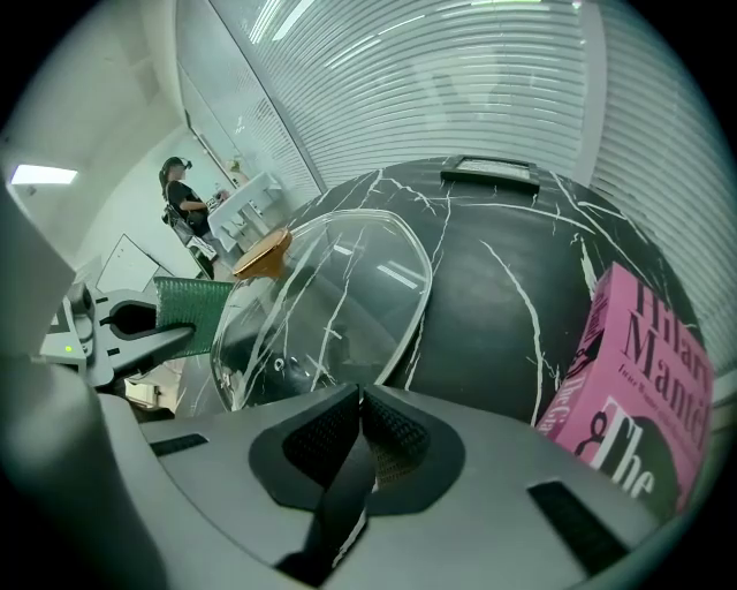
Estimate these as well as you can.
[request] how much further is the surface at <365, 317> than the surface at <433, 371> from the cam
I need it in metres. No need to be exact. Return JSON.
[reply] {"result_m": 0.04}
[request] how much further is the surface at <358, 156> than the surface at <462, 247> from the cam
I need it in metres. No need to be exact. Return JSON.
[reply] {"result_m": 0.41}
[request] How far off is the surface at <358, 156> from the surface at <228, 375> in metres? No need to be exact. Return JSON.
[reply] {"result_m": 0.78}
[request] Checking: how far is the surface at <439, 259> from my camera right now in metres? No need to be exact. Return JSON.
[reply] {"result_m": 0.16}
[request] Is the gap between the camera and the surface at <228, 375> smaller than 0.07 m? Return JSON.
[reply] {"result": false}
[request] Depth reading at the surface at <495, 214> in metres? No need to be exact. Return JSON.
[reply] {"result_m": 0.17}
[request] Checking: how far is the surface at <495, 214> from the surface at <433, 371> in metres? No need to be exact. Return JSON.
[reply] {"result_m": 0.19}
